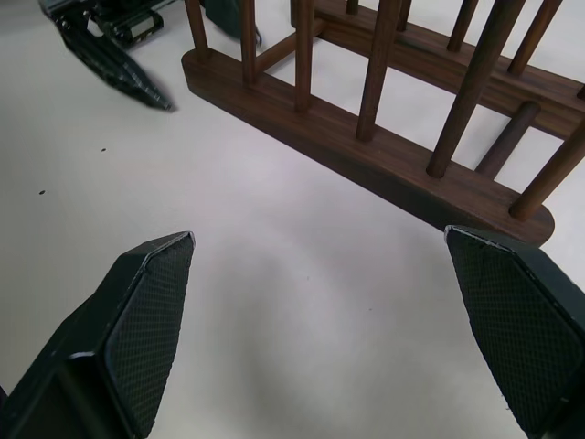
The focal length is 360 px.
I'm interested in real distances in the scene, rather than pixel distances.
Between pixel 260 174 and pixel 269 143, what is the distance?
0.025 metres

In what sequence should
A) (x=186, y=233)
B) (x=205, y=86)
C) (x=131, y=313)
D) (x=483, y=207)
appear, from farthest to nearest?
(x=205, y=86) → (x=483, y=207) → (x=186, y=233) → (x=131, y=313)

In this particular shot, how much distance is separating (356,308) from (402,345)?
0.022 metres

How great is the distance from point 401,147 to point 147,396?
0.153 m

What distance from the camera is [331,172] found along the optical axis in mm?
194

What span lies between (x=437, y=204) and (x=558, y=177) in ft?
0.148

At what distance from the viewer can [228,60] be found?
0.227 m

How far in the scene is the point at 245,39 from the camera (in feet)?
0.628

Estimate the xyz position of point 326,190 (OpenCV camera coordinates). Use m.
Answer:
(0.020, -0.015, 0.186)

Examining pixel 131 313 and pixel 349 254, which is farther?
pixel 349 254

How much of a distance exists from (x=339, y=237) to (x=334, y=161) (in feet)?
0.141

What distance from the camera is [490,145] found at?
0.200m

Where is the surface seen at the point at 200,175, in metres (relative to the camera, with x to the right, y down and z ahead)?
(-0.047, -0.024, 0.196)

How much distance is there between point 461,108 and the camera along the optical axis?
138mm

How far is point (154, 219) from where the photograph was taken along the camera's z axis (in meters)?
0.177

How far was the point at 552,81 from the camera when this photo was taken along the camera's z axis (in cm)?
21.1

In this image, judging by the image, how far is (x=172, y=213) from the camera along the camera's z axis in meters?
0.179

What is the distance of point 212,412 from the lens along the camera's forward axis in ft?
0.420

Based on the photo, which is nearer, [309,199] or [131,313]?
[131,313]

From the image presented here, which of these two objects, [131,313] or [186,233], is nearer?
[131,313]

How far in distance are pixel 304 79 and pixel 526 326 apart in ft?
0.494

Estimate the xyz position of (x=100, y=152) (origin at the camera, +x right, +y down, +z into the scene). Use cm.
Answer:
(-10.7, -3.8, 20.5)

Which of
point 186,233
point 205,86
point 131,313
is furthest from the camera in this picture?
point 205,86
